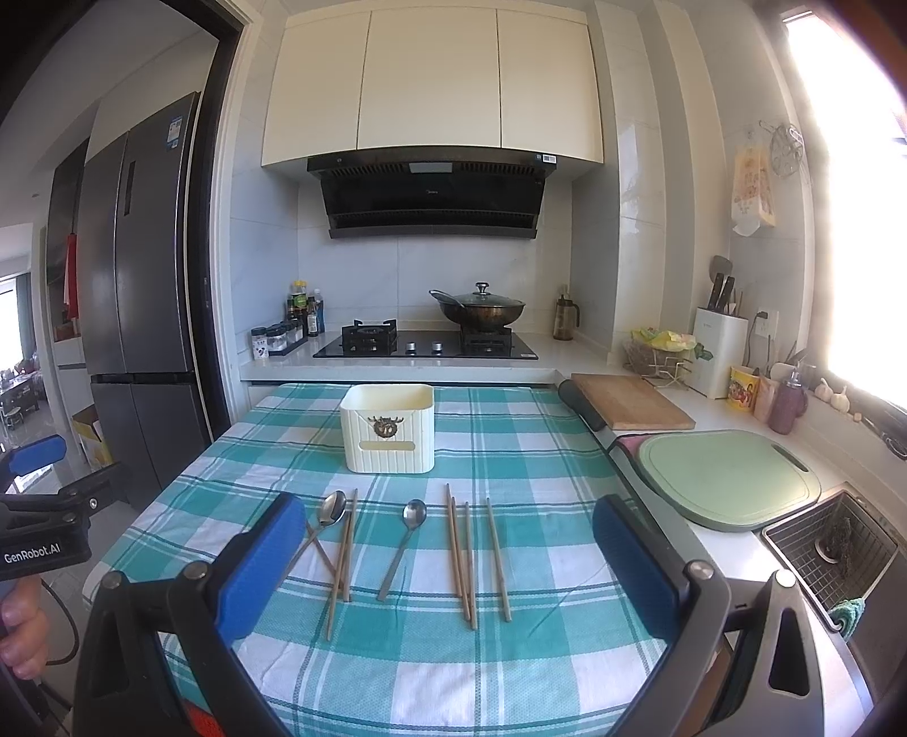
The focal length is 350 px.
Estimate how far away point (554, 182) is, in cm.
131.5
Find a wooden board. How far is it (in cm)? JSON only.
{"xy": [628, 402], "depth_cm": 71.0}
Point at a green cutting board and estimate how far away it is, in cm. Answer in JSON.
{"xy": [725, 479], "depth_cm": 41.8}
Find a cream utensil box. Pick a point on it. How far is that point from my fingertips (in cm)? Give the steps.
Where the fingertips would meet: pixel (450, 487), depth ≈ 12.9 cm
Cream utensil box: pixel (385, 420), depth ≈ 56.2 cm
Ahead = object depth - fingertip depth = 56.2 - 12.9 = 43.3 cm
Right of the fingertips ≈ -10.2 cm
Down from the fingertips ≈ 1.1 cm
Total distance = √(ahead² + right² + down²) = √(43.3² + (-10.2)² + 1.1²) = 44.5 cm
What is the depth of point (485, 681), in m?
0.248
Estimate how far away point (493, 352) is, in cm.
116.1
